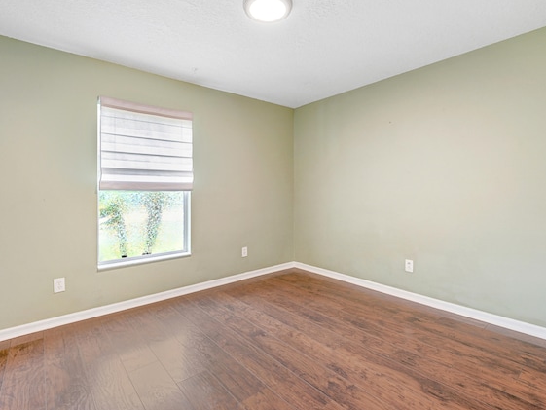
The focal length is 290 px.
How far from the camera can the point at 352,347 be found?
2163 millimetres

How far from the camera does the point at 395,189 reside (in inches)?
126

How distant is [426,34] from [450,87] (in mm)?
666

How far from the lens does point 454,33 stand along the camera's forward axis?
2298 millimetres

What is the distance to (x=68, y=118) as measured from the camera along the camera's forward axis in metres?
2.53

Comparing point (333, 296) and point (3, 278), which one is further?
point (333, 296)

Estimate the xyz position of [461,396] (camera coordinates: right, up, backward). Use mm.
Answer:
(1073, -1089, -1637)

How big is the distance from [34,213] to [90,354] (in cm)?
126

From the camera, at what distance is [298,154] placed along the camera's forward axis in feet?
14.1

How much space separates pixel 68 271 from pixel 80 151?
1079 millimetres

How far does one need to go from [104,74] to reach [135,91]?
29cm

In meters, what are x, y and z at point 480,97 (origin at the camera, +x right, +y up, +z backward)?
(1.85, 0.95, -2.56)

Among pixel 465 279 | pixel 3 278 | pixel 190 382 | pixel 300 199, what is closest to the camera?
pixel 190 382

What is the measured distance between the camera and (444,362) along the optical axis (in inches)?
77.1

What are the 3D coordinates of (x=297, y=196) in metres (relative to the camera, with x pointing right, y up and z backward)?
(0.37, 0.13, -4.34)

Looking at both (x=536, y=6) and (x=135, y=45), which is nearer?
(x=536, y=6)

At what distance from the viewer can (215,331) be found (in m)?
2.40

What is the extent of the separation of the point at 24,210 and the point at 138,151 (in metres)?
1.05

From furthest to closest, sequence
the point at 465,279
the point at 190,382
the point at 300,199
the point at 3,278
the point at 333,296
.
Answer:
the point at 300,199
the point at 333,296
the point at 465,279
the point at 3,278
the point at 190,382

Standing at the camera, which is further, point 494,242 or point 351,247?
point 351,247

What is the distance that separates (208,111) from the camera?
135 inches

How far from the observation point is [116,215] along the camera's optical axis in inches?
113

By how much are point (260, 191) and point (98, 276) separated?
212 centimetres
